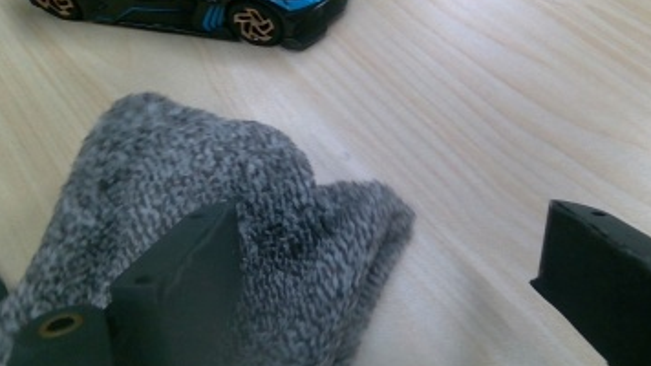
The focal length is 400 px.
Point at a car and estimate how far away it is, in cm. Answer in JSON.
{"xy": [196, 2], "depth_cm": 16.0}
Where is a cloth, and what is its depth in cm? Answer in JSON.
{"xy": [242, 189], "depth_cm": 9.7}
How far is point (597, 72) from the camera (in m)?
0.17
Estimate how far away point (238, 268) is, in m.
0.09
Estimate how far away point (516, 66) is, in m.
0.17
